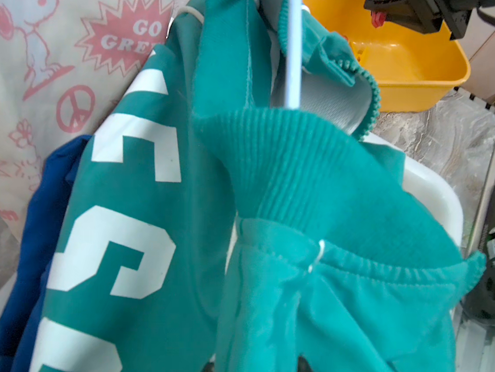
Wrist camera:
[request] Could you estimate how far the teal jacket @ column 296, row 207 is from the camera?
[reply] 8.5 cm.
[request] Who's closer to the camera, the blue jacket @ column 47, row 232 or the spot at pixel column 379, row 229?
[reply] The spot at pixel column 379, row 229 is closer.
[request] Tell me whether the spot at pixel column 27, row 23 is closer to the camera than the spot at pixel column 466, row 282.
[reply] no
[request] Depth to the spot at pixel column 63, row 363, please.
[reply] Depth: 11.7 cm.
